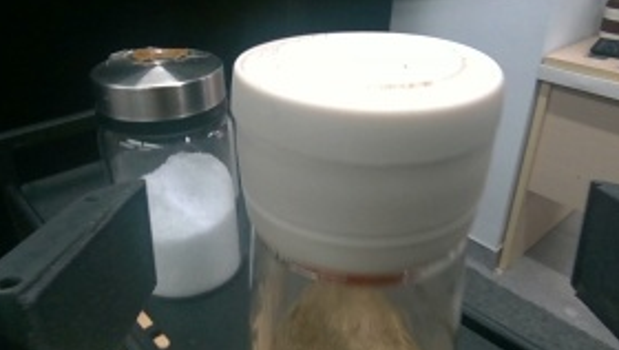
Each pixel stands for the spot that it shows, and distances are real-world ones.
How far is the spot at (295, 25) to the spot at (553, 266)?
1.20 m.
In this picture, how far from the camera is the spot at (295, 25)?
1.39 m.
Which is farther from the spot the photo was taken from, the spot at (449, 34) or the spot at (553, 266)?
The spot at (553, 266).
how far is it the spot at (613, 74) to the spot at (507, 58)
0.27 m.
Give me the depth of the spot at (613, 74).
1.17 m.
